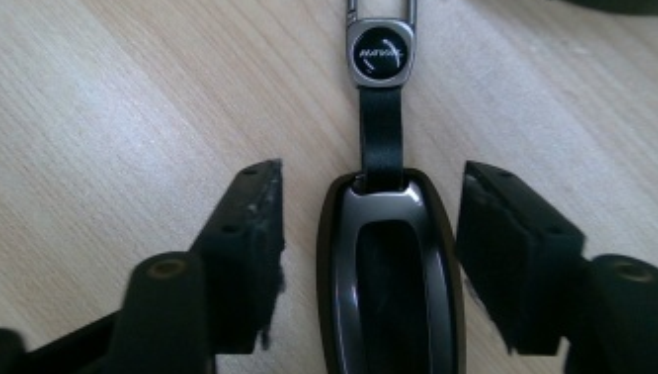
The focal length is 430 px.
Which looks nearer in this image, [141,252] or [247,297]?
[247,297]

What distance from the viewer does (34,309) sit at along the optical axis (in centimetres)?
13.7

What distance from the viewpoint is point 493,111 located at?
13.3 cm

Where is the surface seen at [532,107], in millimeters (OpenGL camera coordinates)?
(64, 25, -133)

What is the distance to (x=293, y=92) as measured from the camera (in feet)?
0.441

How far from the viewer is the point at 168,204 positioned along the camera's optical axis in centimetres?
13.6

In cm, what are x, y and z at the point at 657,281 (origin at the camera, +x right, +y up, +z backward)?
(5.0, -1.4, -6.4)

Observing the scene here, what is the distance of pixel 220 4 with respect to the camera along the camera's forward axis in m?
0.134

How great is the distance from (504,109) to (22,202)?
155 mm

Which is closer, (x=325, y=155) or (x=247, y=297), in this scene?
(x=247, y=297)

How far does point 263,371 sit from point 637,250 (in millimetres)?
123

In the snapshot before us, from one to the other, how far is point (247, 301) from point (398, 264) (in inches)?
2.26

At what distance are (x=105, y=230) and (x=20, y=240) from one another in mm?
27

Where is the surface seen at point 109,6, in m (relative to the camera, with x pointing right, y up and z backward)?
(-0.069, 0.057, -0.135)

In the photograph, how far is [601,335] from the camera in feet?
0.194

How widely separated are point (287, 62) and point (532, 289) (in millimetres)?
96

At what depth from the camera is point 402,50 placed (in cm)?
12.5

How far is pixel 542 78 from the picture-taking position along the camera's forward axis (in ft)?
0.435

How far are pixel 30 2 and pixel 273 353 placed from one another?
134mm

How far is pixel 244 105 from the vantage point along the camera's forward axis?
135 millimetres

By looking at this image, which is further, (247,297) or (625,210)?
(625,210)
